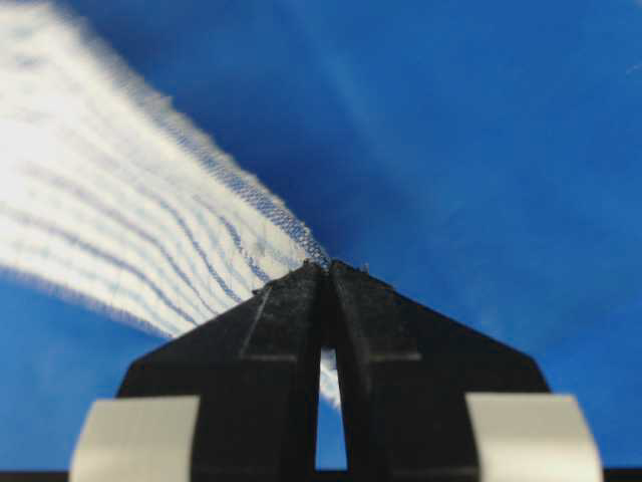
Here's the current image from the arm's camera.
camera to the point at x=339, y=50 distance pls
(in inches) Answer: 13.6 in.
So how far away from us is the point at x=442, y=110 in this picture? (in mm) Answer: The point at x=442, y=110 sits about 340 mm away.
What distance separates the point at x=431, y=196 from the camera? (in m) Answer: Its depth is about 0.329 m.
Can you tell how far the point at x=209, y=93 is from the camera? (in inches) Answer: The point at x=209, y=93 sits about 13.4 in away.
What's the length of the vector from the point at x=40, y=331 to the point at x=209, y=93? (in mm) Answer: They're about 145 mm apart.
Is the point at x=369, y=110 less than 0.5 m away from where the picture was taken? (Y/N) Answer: Y
